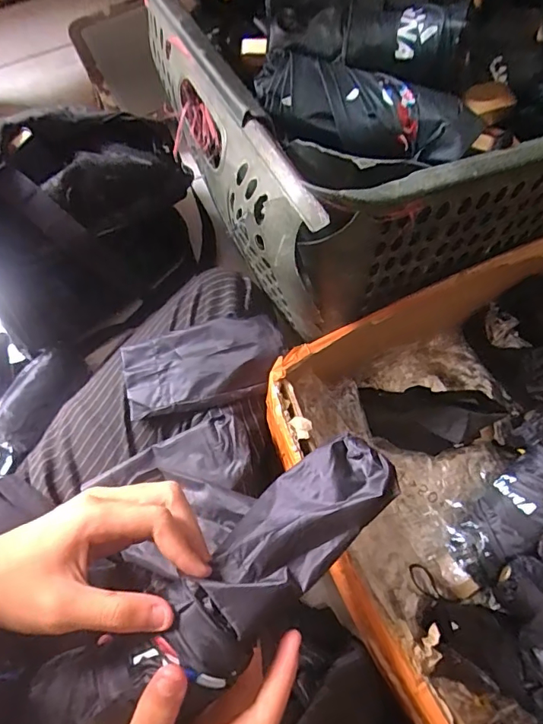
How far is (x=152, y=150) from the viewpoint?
21.62 inches

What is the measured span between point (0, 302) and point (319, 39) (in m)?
0.422

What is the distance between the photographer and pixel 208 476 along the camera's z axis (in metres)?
0.436

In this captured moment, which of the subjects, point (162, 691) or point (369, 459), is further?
point (369, 459)

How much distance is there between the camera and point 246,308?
19.96 inches

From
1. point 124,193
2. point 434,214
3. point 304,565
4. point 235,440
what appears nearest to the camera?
point 304,565

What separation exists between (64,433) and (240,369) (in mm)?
184

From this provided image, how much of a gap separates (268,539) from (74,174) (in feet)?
1.315

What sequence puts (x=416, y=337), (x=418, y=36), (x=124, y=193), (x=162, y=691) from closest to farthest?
(x=162, y=691) < (x=418, y=36) < (x=124, y=193) < (x=416, y=337)

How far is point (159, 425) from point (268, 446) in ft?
0.351

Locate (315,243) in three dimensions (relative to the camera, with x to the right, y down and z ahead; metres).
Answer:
(0.034, -0.091, 0.371)

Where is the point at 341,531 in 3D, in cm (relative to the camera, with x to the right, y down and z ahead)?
(4.5, 10.9, 31.0)

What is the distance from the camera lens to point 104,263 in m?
0.538

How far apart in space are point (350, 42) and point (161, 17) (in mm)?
175

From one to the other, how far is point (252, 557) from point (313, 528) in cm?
4.3

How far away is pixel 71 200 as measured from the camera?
479 mm

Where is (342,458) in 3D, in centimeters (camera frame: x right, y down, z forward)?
(5.2, 7.1, 35.4)

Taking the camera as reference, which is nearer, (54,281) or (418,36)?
(418,36)

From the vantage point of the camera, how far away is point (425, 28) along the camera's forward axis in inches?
12.70

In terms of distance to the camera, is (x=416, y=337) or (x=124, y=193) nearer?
(x=124, y=193)

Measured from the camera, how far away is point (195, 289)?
1.722 ft

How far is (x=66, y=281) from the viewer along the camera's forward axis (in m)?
0.538

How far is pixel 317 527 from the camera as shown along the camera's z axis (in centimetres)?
30.5
